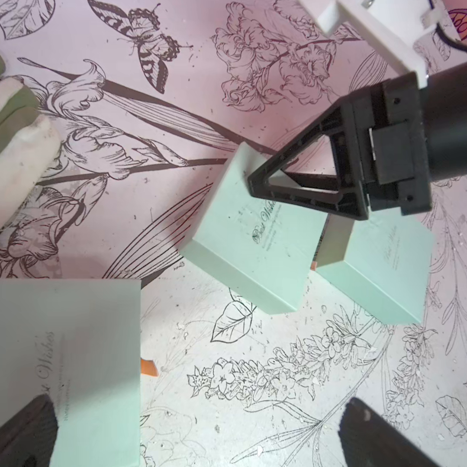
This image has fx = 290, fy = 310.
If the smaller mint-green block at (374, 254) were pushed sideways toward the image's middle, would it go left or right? left
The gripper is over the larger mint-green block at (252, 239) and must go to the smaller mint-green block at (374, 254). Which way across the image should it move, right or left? right
